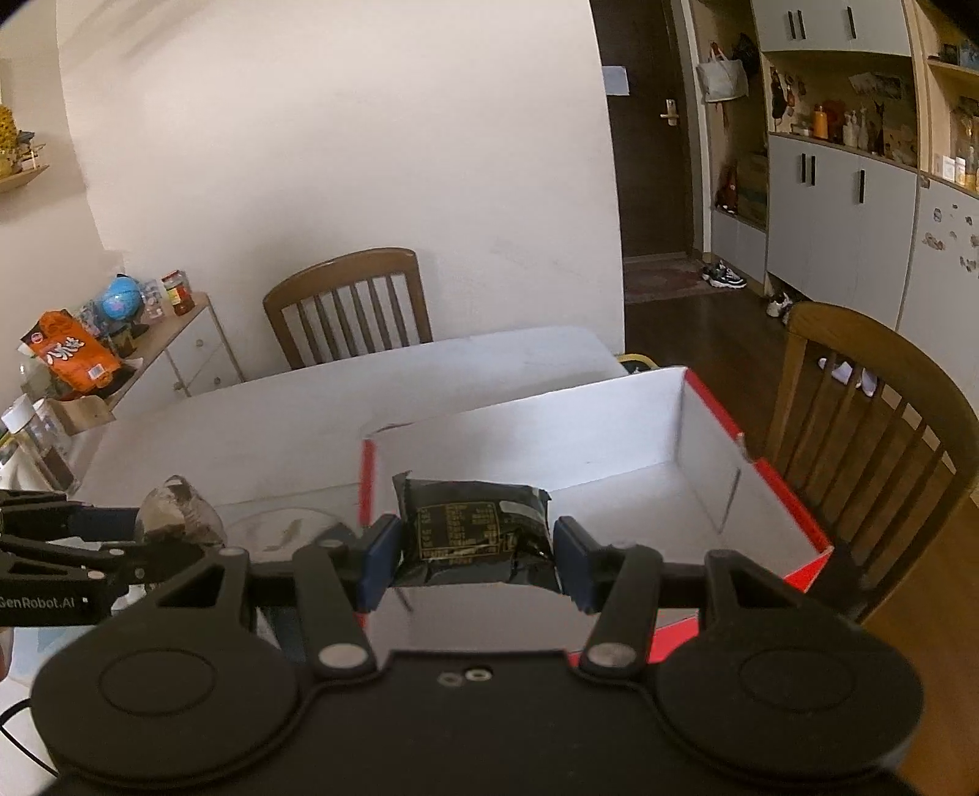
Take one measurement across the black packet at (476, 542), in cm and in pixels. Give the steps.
Real span ≈ 3.5 cm
Edge pixels: (475, 583), (478, 481)
Span in the image = √((478 - 475)² + (583 - 481)²) = 102 px
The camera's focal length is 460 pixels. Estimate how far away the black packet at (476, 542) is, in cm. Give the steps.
Distance = focal length · real span / span in the image = 460 · 3.5 / 102 = 15.8 cm
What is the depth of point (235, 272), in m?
1.20
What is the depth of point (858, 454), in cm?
58.0
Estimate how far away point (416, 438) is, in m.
0.37
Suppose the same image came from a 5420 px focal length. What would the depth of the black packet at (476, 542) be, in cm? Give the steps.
Distance = focal length · real span / span in the image = 5420 · 3.5 / 102 = 186.0 cm
